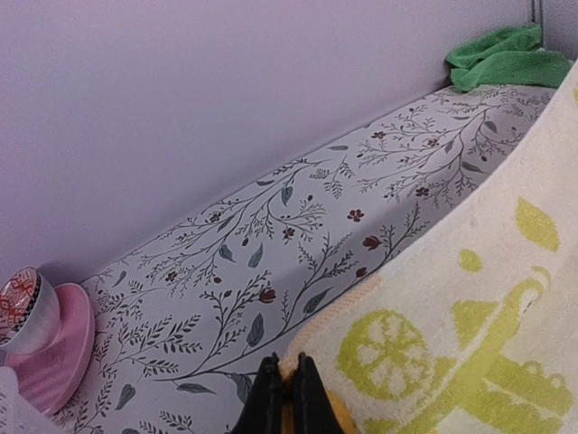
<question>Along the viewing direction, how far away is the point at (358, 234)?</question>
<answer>Around 11.3 inches</answer>
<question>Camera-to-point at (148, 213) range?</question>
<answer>Around 15.6 inches</answer>
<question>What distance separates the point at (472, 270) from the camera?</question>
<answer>Around 5.2 inches</answer>
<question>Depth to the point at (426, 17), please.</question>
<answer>Around 15.1 inches</answer>
